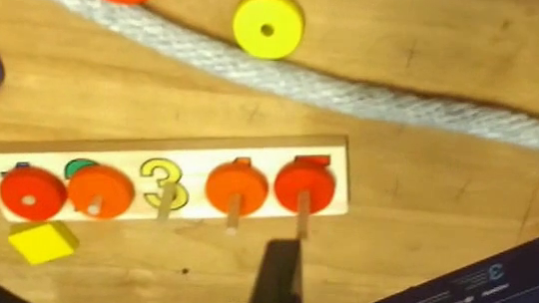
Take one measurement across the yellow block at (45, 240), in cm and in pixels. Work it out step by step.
Actual span ≈ 3.9 cm
Endpoints: (15, 248), (72, 234)
Span in the image = √((72 − 15)² + (248 − 234)²) = 59 px
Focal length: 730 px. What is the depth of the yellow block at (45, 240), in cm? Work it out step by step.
Distance = focal length × actual span ÷ span in the image = 730 × 3.9 ÷ 59 = 48.3 cm
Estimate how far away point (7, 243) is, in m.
0.490
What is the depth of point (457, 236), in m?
0.495
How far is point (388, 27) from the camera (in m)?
0.397
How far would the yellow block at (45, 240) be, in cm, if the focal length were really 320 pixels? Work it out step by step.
Distance = focal length × actual span ÷ span in the image = 320 × 3.9 ÷ 59 = 21.2 cm
